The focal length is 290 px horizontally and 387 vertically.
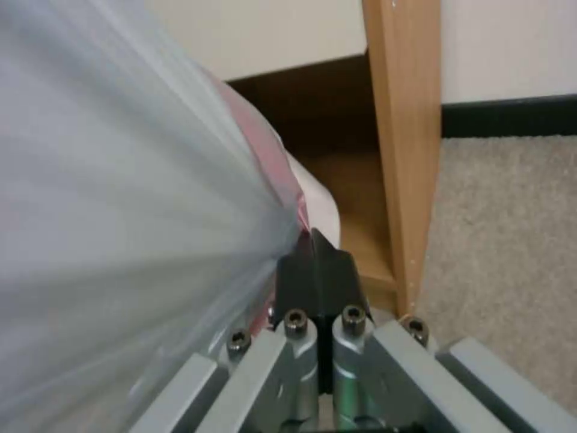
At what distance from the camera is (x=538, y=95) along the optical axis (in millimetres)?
521

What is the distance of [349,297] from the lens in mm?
103

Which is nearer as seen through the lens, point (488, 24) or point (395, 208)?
point (395, 208)

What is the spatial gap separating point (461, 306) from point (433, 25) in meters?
0.317

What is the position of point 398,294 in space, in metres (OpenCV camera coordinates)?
(0.131, 0.069, 0.347)

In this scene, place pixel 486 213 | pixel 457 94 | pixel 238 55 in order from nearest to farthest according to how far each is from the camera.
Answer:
pixel 238 55
pixel 486 213
pixel 457 94

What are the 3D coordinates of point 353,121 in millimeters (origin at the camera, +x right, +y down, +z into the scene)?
(123, -139, 559)

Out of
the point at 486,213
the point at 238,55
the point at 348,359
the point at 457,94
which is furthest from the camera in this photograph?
the point at 457,94

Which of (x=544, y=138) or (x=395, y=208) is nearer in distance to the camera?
(x=395, y=208)

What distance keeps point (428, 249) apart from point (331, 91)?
1.043 feet

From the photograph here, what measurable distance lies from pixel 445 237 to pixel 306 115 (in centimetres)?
34.0

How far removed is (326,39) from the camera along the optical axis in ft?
0.806

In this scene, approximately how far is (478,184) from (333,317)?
47.5cm

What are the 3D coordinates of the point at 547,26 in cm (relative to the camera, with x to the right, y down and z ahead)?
(41.9, -23.3, 46.9)

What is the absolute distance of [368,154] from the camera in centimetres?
48.9

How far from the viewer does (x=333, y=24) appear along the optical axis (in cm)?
23.7

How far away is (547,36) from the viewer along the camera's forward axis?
476 millimetres

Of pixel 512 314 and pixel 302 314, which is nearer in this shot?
pixel 302 314

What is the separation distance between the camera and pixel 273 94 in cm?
67.2

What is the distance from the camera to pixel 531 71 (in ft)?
1.669

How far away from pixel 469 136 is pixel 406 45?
323 millimetres

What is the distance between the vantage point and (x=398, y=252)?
316mm

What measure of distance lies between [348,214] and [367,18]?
22.9cm
